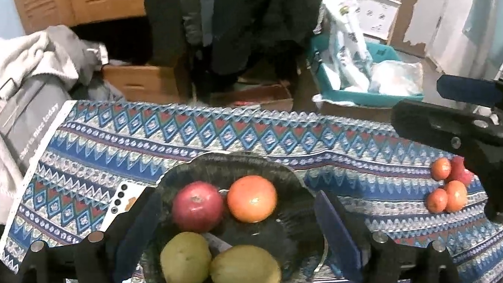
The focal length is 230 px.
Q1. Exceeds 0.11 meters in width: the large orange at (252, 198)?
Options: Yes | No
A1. No

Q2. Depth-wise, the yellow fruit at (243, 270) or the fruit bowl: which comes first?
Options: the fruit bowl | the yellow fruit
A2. the yellow fruit

